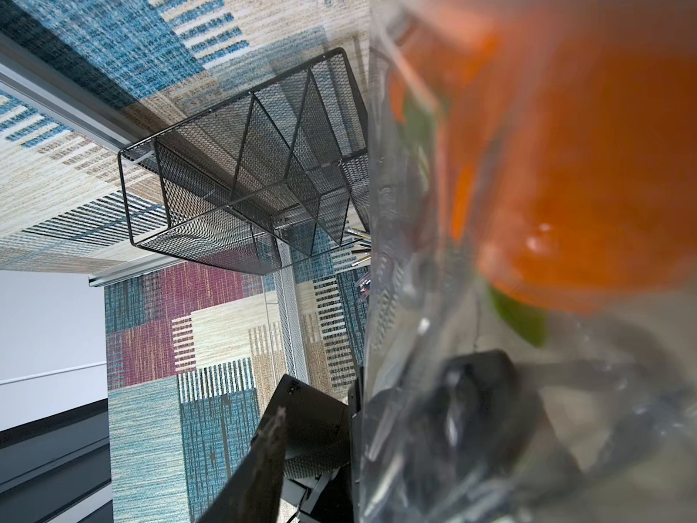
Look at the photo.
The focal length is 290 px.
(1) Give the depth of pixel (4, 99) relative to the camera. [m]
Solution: about 0.31 m
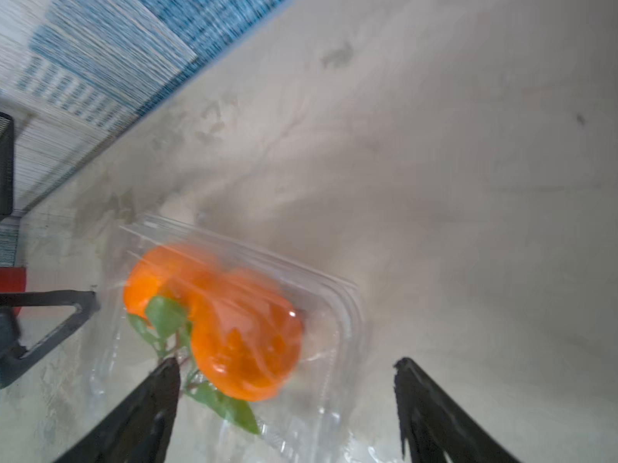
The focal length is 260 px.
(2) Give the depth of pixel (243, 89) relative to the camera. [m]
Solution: about 0.23 m
